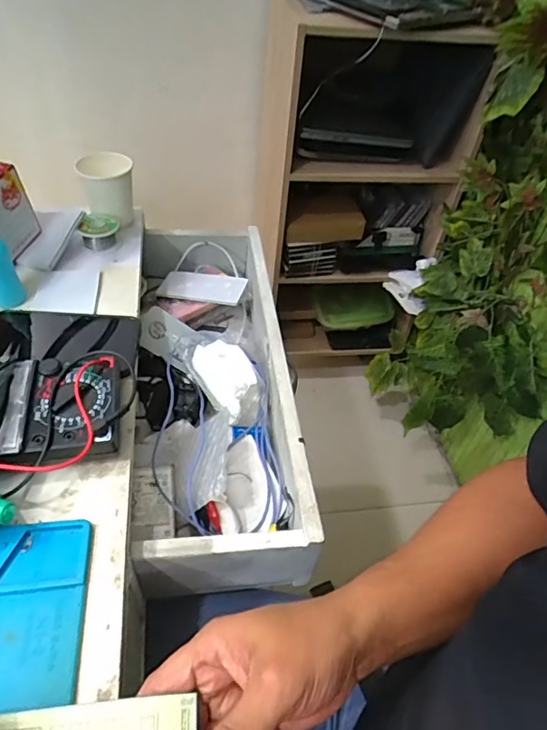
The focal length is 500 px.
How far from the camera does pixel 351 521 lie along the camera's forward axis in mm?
1204

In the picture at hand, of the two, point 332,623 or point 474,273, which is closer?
point 332,623

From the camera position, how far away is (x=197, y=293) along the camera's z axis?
70.1cm

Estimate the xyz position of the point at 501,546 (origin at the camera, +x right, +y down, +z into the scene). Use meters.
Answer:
(0.167, 0.133, 0.370)

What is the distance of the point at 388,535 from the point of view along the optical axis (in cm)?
119.8

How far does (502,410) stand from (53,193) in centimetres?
147.1

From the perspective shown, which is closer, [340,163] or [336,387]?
[340,163]

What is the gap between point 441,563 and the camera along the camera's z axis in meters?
0.361

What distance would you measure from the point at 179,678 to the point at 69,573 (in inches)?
4.60

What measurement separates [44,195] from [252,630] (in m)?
1.665

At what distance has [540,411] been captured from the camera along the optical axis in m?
0.966

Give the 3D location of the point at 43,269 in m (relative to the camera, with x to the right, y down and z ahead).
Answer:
(-0.276, -0.115, 0.606)

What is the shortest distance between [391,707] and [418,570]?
88mm

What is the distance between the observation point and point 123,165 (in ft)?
2.185

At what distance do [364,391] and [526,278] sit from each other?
0.662 m

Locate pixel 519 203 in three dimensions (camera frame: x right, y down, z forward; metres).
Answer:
(0.430, -0.283, 0.881)

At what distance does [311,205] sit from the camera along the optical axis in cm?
121.7

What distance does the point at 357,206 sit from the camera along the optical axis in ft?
4.050

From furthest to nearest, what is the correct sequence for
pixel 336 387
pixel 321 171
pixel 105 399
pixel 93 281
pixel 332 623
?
1. pixel 336 387
2. pixel 321 171
3. pixel 93 281
4. pixel 105 399
5. pixel 332 623

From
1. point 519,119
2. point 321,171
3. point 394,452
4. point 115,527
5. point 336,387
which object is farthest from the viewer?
point 336,387

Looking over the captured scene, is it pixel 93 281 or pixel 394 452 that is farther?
pixel 394 452

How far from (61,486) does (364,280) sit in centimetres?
98.3

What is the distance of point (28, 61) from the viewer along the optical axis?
133.0 cm
